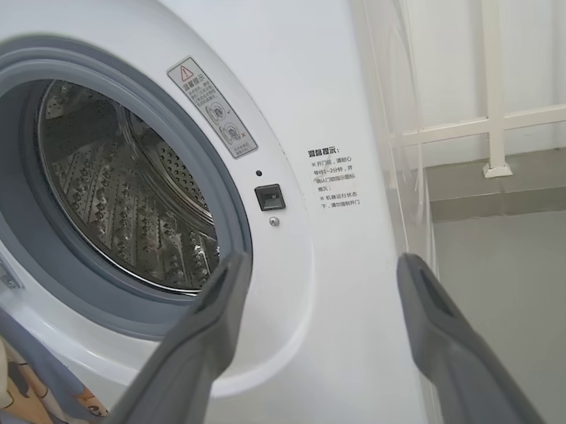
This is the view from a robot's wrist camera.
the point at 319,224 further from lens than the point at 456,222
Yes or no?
no
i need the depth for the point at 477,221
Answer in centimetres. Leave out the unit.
98.3
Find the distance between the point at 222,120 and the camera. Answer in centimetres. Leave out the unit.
28.5
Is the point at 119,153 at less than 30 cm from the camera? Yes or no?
no
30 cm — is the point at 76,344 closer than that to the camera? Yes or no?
no
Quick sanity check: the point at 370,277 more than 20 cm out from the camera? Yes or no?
yes
